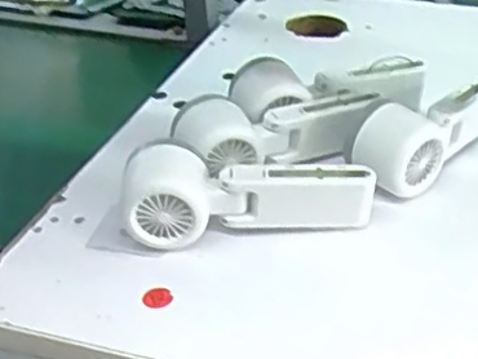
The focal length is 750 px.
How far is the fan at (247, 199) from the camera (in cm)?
51.0
